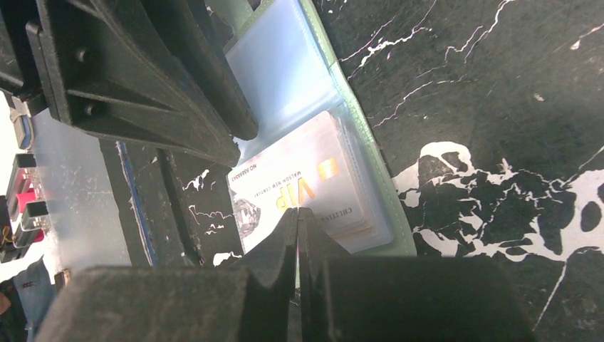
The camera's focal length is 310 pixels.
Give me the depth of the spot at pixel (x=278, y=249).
From the lens, the spot at pixel (x=278, y=249) is about 9.0 cm away.
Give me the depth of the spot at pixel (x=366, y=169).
From the lens, the spot at pixel (x=366, y=169) is about 14.3 cm away.
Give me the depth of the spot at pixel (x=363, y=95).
From the lens, the spot at pixel (x=363, y=95) is about 14.8 cm away.
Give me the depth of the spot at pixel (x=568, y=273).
From the lens, the spot at pixel (x=568, y=273) is about 10.6 cm away.
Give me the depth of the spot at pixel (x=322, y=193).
From the lens, the spot at pixel (x=322, y=193) is about 15.0 cm away.
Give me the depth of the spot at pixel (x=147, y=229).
From the lens, the spot at pixel (x=147, y=229) is about 32.5 cm away.
